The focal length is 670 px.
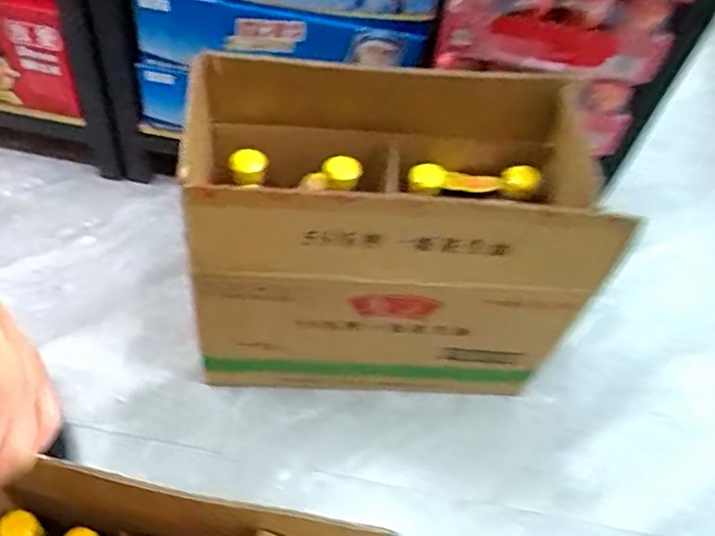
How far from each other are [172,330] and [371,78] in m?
0.48

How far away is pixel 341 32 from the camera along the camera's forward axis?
0.91m

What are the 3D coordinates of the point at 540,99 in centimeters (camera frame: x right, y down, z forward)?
(22.8, -21.1, 84.9)

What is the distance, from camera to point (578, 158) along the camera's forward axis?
0.94 meters

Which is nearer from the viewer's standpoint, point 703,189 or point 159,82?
point 159,82

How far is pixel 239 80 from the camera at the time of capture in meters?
0.83

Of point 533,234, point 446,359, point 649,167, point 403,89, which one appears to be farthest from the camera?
point 649,167

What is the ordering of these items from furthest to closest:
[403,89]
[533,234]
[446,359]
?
[446,359] → [403,89] → [533,234]

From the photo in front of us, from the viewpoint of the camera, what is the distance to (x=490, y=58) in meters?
0.87

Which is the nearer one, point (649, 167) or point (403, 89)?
point (403, 89)

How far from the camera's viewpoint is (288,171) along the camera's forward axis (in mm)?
932

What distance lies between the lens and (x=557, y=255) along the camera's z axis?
741mm

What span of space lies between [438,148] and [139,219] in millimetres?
526

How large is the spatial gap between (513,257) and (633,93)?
315 mm

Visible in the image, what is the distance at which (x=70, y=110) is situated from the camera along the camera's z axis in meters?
1.05

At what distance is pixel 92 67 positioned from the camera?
0.99 meters

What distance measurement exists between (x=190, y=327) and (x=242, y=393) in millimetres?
135

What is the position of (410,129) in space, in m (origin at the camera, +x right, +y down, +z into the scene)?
(0.071, -0.188, 0.910)

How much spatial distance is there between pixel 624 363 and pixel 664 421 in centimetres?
10.2

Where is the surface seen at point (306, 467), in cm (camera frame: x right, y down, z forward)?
(-7.0, 27.2, 90.6)

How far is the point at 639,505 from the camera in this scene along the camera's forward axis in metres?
0.92

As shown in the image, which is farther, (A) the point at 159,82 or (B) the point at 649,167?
(B) the point at 649,167

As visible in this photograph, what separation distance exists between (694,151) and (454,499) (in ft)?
2.86
